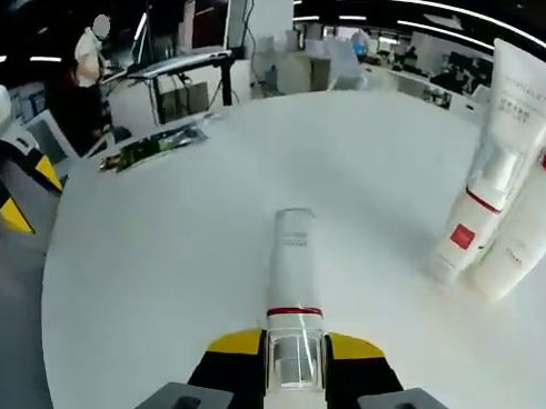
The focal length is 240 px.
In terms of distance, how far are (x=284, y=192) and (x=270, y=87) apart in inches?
158.26

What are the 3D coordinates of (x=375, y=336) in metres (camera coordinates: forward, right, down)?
(0.122, 0.064, 0.083)

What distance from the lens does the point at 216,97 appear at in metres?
1.705

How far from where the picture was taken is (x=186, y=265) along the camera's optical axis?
0.172 metres

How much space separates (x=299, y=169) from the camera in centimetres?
27.6

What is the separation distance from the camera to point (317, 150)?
0.317m

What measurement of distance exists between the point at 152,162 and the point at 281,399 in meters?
0.326

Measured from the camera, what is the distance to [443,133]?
1.433ft

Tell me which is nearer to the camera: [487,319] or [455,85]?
[487,319]

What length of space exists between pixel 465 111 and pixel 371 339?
2.207 meters

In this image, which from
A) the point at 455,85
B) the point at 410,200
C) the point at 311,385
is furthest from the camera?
the point at 455,85

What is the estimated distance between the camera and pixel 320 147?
327 mm

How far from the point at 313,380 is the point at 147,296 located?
5.22 inches

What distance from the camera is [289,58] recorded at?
3080 mm

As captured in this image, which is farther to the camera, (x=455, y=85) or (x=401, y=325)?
(x=455, y=85)

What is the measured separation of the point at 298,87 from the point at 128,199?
3596 mm

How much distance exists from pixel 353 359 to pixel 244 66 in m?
2.073

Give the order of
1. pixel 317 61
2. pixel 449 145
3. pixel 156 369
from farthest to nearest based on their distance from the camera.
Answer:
pixel 317 61 > pixel 449 145 > pixel 156 369

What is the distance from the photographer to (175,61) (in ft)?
1.767

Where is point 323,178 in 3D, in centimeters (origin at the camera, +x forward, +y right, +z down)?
(26.1, 5.6, -3.0)

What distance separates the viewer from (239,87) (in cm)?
178.4

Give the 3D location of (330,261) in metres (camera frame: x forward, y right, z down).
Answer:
(0.171, 0.044, 0.043)

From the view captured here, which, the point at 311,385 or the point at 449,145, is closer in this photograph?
the point at 311,385
